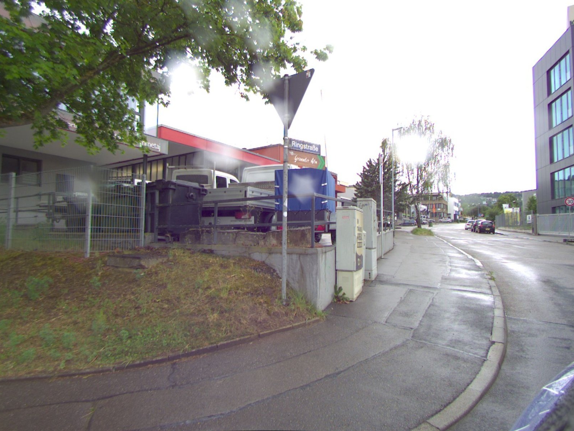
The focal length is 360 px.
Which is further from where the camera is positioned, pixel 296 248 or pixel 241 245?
pixel 241 245

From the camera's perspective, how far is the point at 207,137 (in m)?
26.5

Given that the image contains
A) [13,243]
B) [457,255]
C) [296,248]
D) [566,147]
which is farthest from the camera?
[566,147]

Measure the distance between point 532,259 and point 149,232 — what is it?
1345 cm

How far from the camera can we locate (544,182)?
154 feet

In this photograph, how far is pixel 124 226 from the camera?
7.50 m

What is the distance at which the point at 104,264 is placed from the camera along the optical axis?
5.50 metres

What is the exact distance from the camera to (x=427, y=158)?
4004 centimetres

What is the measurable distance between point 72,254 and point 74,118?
11.5 feet

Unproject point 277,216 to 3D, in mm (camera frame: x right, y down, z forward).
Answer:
(-220, 19, 7739)

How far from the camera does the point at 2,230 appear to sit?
7457mm

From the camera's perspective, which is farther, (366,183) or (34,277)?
(366,183)

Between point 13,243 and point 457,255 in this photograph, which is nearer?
point 13,243

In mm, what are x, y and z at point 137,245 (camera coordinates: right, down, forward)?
(-2848, 552, 6654)

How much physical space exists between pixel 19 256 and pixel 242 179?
6.30 meters

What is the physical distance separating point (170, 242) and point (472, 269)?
7.48 meters

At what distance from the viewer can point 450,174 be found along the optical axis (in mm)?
40609

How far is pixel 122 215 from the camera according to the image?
24.4 feet

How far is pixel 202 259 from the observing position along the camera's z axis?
5.46m

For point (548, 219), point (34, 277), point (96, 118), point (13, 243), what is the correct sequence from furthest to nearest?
point (548, 219) → point (96, 118) → point (13, 243) → point (34, 277)

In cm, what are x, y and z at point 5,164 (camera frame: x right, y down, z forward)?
(-1454, -256, 1766)

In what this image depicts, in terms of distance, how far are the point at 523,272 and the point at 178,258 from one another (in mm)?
9146

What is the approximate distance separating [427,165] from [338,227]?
121 feet
